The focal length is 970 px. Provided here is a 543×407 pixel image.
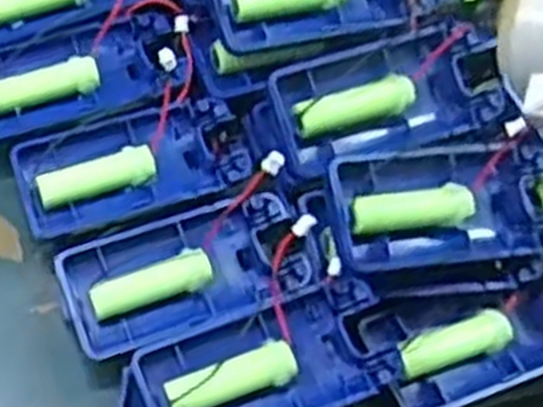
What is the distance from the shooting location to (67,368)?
38.1 centimetres

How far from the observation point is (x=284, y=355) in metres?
0.368

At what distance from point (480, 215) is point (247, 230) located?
0.305 ft

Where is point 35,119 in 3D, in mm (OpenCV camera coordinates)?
(-98, -35, 397)

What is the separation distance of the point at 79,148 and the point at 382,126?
0.123 meters

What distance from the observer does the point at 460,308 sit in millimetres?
427

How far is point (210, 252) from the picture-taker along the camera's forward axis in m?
0.393

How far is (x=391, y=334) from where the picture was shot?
411 mm

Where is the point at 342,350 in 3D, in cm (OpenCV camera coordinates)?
(2.5, 5.5, 38.2)

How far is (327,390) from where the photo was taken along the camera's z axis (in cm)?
37.7

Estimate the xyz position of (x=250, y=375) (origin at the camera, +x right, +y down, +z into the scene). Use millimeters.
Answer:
(-9, 63, 365)

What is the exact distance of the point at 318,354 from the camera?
1.258 feet

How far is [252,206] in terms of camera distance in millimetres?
395

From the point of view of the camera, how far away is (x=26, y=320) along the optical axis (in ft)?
1.263
